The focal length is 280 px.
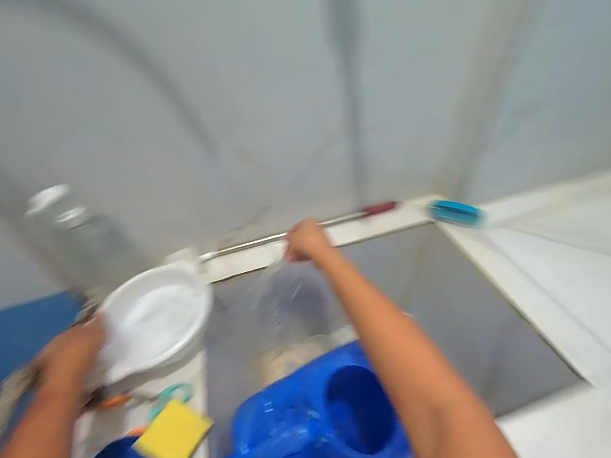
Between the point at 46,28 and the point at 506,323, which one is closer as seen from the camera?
the point at 46,28

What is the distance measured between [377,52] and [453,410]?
1.739ft

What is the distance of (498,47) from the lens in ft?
1.567

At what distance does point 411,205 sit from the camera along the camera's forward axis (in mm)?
712

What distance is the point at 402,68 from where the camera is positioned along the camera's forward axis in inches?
20.17

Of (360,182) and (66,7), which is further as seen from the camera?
(360,182)

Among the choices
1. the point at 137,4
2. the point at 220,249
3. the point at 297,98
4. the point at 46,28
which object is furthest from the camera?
the point at 220,249

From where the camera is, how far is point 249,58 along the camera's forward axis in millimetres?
514

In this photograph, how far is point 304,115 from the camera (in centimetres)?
56.8

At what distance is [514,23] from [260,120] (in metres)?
0.458

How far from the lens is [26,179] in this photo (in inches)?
18.65

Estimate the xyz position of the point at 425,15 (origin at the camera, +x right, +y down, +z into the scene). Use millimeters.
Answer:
(195, -348, 453)

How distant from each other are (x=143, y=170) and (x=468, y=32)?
610 mm

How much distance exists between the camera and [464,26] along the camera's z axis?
46.2 centimetres

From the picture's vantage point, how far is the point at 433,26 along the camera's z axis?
1.524ft

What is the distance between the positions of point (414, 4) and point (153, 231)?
0.621 m

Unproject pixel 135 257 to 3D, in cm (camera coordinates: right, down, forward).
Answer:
(-35.3, 5.9, 57.6)

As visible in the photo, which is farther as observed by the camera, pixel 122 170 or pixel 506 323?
pixel 506 323

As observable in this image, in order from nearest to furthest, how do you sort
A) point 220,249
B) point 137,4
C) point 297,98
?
point 137,4 → point 297,98 → point 220,249

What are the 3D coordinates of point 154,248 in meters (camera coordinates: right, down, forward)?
(-0.322, 0.041, 0.593)

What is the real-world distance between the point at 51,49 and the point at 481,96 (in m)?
0.722

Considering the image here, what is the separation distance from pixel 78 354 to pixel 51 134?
1.183 ft

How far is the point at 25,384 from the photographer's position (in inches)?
13.92
